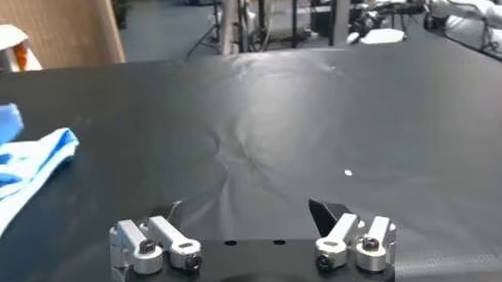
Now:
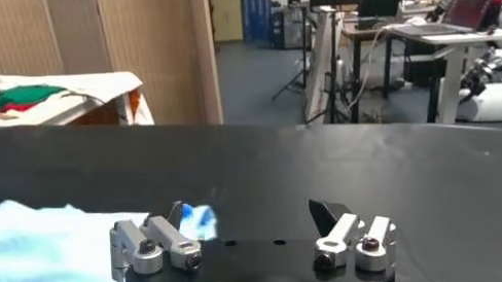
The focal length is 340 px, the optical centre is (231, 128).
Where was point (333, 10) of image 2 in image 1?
out of view
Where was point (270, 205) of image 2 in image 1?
[129, 126]
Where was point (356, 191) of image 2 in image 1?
[212, 107]
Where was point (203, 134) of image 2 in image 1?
[77, 74]
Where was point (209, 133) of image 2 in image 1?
[84, 73]
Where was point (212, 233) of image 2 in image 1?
[64, 154]
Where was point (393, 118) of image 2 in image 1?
hidden
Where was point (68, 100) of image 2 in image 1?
out of view
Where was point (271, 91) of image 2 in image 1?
[185, 47]
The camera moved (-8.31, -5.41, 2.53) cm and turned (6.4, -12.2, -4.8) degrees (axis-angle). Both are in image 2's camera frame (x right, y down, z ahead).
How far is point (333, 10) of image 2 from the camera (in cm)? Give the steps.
Same point in image 1: out of view, so can't triangulate
Estimated depth ≈ 223.9 cm
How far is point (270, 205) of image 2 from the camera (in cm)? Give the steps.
Same point in image 1: (129, 126)
Lens distortion: small
Without the rotation = (129, 126) rotated by (-6.4, 12.2, 4.8) degrees = (203, 158)
Shift in x = 203 - 270 = -67 px
Pixels from centre = 203 - 231 = -28 px
Depth = (focal length × move right - pixels from centre × move ahead) / shift = (340 × (-8.31) - (-28) × 2.53) / (-67) = (-2825.4 - (-70.84)) / (-67) = -2754.56 / (-67) = 41.1 cm
